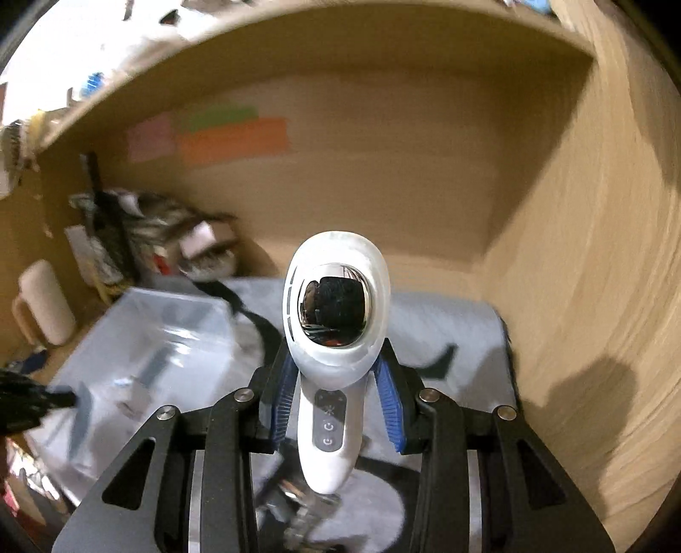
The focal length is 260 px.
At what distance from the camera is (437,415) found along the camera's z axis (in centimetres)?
6.9

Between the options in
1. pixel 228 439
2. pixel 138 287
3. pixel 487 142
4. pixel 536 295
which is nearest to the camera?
pixel 228 439

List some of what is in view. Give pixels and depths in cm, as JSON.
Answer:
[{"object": "bin", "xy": [141, 340], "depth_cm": 29.1}]

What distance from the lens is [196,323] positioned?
0.29m

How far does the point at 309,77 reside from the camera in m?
0.30

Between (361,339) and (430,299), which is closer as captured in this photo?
(361,339)

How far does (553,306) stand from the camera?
0.18 m

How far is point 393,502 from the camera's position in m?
0.15

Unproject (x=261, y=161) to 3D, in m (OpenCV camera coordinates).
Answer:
(-0.118, -0.196, 0.382)

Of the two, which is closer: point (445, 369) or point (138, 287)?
point (445, 369)

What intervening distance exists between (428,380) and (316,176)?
0.32 m

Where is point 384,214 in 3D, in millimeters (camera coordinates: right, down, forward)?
(78, -106, 395)

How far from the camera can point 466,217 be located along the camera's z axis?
36.5 cm

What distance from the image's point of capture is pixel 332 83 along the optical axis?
0.30m

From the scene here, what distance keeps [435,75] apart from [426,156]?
0.13m

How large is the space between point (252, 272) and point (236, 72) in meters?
0.36

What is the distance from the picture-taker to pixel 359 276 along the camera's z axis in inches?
3.94

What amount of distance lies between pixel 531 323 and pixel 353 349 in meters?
0.23
